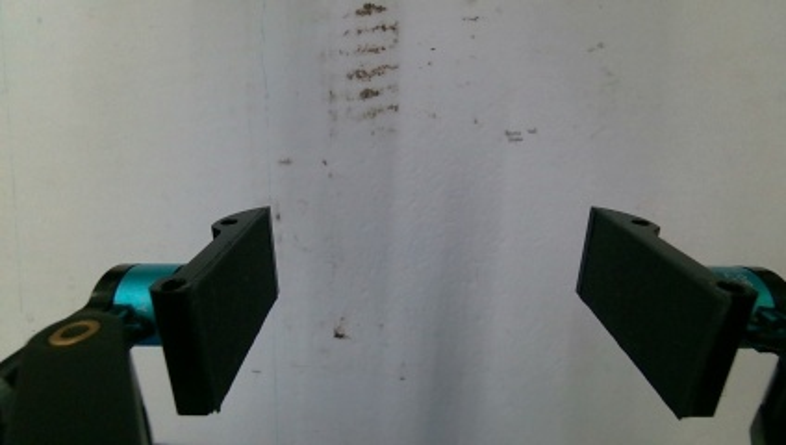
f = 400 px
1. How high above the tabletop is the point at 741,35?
About 0 centimetres
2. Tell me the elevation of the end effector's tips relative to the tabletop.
About 11 centimetres
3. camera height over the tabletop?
About 22 centimetres
